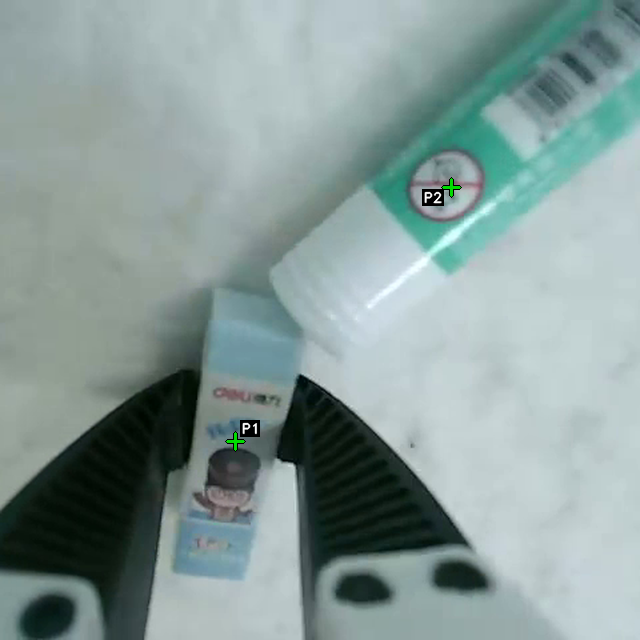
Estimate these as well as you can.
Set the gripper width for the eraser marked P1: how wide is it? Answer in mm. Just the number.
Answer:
18
